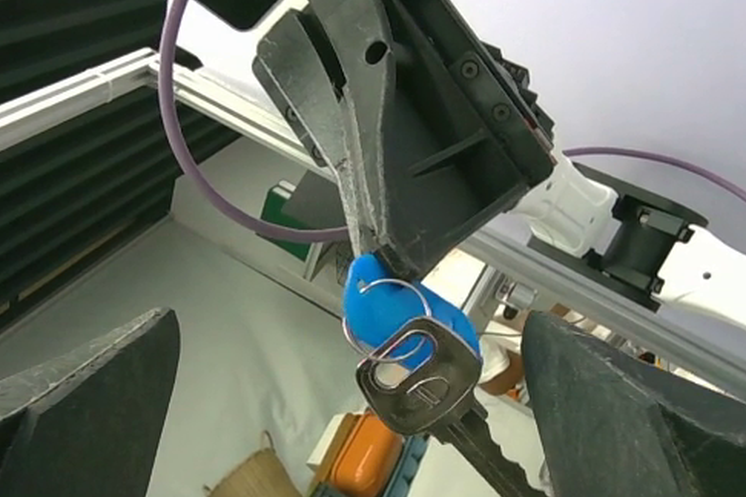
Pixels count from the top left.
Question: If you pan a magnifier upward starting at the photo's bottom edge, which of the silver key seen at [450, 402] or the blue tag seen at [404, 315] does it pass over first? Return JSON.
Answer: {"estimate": "the silver key"}

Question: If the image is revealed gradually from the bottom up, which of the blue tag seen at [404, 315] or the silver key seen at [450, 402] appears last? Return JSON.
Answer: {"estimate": "the blue tag"}

